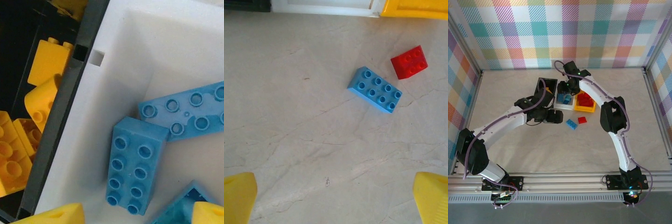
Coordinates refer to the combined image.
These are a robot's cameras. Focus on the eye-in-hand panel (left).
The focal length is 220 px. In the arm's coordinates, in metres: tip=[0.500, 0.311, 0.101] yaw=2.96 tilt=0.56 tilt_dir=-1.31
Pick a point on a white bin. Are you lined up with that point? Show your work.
White bin: at (142, 33)
Spot straight below the gripper: (163, 180)
Gap right in the picture ≈ 0.001 m
Gap up in the picture ≈ 0.086 m
Picture right, in the arm's axes = (cos(yaw), sin(yaw)) = (cos(2.96), sin(2.96)) = (-0.984, 0.181)
Picture up, in the arm's axes = (-sin(yaw), cos(yaw)) = (-0.181, -0.984)
Move = gap right · picture right + gap up · picture up = 0.001 · (-0.984, 0.181) + 0.086 · (-0.181, -0.984) = (-0.017, -0.084) m
New position = tip + move = (0.500, 0.311) + (-0.017, -0.084) = (0.483, 0.227) m
Length of the move = √((-0.017)² + (-0.084)²) = 0.086 m
Lined up (within 0.02 m)? 0.086 ≥ 0.02, so no
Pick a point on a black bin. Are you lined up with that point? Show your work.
Black bin: at (55, 117)
Spot straight below the gripper: (163, 180)
Gap right in the picture ≈ -0.041 m
Gap up in the picture ≈ 0.043 m
Picture right, in the arm's axes = (cos(yaw), sin(yaw)) = (cos(2.96), sin(2.96)) = (-0.984, 0.181)
Picture up, in the arm's axes = (-sin(yaw), cos(yaw)) = (-0.181, -0.984)
Move = gap right · picture right + gap up · picture up = -0.041 · (-0.984, 0.181) + 0.043 · (-0.181, -0.984) = (0.033, -0.050) m
New position = tip + move = (0.500, 0.311) + (0.033, -0.050) = (0.533, 0.261) m
Length of the move = √(0.033² + (-0.050)²) = 0.060 m
Lined up (within 0.02 m)? 0.060 ≥ 0.02, so no
